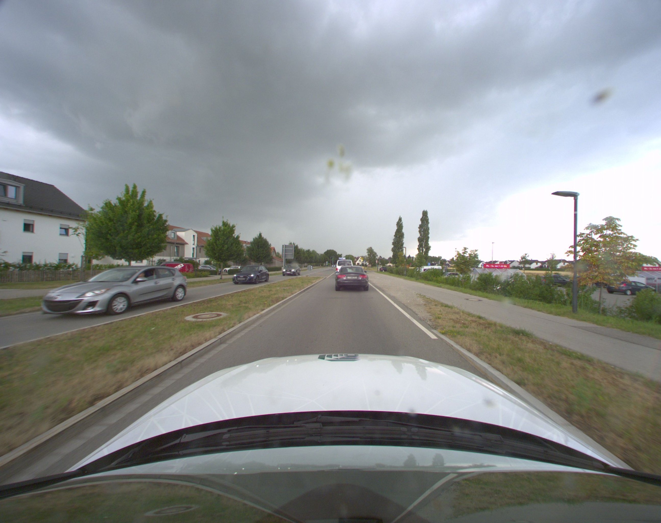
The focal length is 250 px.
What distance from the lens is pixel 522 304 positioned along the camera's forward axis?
1019 centimetres

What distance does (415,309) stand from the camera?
27.4ft

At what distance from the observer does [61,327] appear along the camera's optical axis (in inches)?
237

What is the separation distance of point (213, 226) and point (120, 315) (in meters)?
23.4

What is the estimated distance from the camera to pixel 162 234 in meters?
17.7

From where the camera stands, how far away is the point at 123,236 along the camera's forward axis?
597 inches

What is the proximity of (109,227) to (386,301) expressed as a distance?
17.3 meters

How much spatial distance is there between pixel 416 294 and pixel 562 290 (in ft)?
29.3

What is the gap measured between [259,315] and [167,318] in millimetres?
2412

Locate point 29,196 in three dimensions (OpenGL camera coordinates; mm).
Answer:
(-29278, 6017, -23721)

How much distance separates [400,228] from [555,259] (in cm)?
3554

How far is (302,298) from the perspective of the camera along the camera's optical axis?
10694 millimetres

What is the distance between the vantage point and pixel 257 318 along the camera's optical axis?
660cm

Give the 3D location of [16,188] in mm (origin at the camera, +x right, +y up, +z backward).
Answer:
(-27951, 6194, -21672)

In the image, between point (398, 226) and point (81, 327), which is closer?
point (81, 327)

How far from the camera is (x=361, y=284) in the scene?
1260 centimetres

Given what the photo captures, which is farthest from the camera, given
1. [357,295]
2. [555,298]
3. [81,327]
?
[555,298]

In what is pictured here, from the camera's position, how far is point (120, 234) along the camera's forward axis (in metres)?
15.5

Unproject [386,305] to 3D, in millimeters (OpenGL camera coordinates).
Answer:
(1863, -1612, -8902)

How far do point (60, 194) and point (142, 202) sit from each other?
827 inches

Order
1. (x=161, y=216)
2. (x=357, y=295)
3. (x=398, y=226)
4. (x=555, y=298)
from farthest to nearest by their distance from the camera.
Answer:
(x=398, y=226) > (x=161, y=216) > (x=555, y=298) > (x=357, y=295)

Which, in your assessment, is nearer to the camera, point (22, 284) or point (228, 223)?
point (22, 284)

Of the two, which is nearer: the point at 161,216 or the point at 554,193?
the point at 554,193
